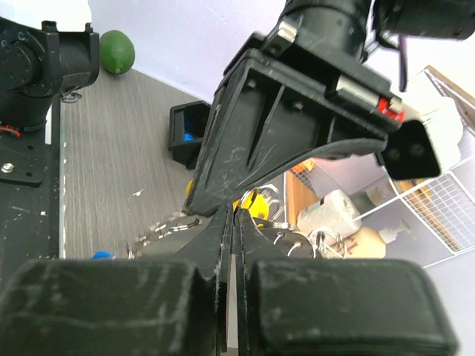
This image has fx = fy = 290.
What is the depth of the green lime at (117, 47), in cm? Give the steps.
Actual size ≈ 8.1 cm
Opposite edges: (117, 30), (117, 74)
Size in the image = 74 - 30 = 44 px
Depth = focal length * actual size / size in the image = 290 * 8.1 / 44 = 53.4 cm
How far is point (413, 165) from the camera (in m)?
0.199
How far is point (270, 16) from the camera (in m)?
0.688
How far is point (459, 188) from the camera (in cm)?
65.4
